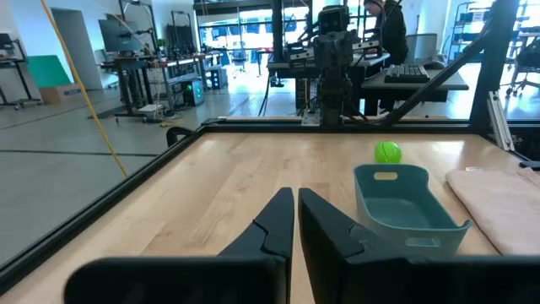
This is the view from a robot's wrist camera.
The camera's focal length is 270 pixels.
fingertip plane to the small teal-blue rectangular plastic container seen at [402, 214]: 24.5 cm
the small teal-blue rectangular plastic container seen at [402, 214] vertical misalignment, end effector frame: 15.8 cm down
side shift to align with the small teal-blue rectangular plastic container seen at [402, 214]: 17.7 cm right
